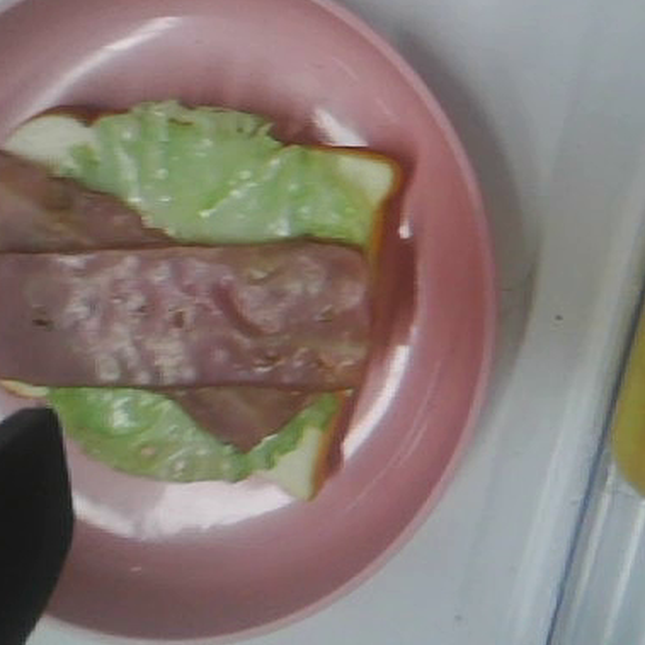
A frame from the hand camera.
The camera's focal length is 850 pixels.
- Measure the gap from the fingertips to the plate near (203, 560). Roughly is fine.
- 19cm.
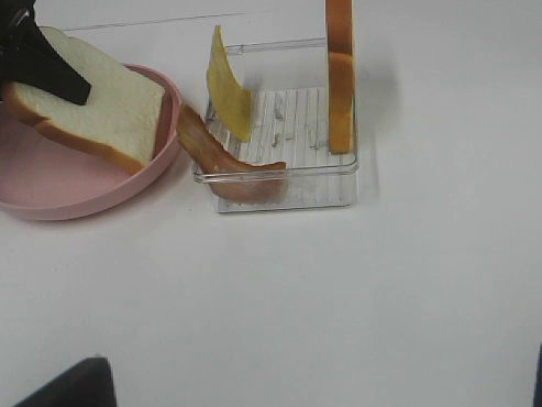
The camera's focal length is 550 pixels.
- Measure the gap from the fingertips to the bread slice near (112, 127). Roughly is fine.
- 44cm.
